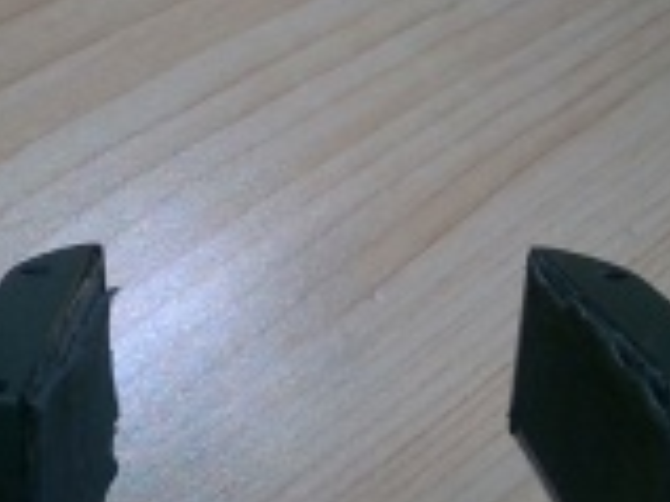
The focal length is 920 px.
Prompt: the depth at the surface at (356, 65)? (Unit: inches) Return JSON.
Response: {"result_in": 7.0}

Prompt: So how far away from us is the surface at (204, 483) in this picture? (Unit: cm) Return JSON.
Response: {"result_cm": 13.0}

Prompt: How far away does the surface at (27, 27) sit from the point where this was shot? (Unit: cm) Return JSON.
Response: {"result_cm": 16.0}

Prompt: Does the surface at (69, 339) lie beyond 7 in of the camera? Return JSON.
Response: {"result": false}

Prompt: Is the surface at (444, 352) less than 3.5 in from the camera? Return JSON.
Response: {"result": false}

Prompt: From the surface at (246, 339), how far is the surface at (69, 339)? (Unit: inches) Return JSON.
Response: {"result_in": 2.2}

